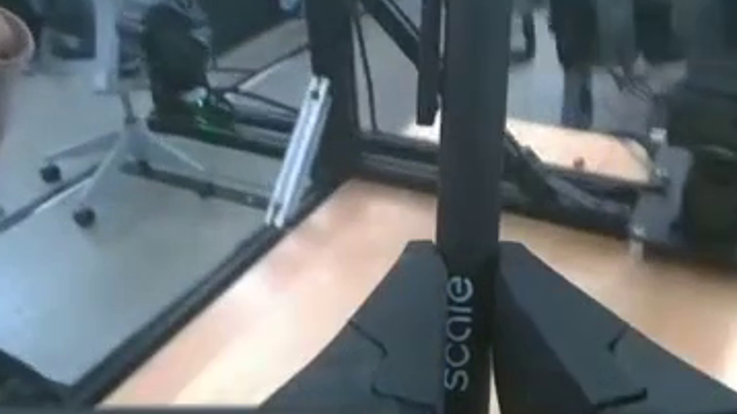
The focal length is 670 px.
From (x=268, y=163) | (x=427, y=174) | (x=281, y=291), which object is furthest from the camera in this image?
(x=268, y=163)

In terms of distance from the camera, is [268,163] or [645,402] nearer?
[645,402]

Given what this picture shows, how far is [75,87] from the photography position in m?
3.560

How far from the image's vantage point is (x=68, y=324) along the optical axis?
196.7cm

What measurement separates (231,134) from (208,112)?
50mm

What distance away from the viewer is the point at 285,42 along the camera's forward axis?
3.605 metres

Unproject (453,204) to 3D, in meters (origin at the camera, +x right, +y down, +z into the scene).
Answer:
(0.013, 0.000, 0.102)

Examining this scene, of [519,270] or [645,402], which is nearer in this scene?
[645,402]

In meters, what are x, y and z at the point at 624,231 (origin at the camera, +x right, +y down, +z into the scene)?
(0.225, 0.021, 0.579)

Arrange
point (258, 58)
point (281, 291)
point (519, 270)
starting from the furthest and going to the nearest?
point (258, 58) → point (281, 291) → point (519, 270)

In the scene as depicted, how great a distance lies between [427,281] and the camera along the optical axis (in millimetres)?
93

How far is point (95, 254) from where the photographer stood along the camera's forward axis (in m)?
2.264

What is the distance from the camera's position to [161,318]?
0.547 m

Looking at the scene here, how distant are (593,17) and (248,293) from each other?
397mm

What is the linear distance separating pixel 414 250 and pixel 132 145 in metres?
2.812

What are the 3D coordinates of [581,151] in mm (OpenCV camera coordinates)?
(229, -60, 708)

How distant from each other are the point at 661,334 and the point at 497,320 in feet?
1.477

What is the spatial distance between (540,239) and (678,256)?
0.116m

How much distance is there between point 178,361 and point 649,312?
0.358 metres

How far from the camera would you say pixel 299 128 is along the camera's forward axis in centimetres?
67.3

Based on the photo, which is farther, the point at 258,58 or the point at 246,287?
the point at 258,58

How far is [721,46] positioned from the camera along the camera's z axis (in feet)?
0.791

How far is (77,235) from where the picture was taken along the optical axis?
2.359 meters
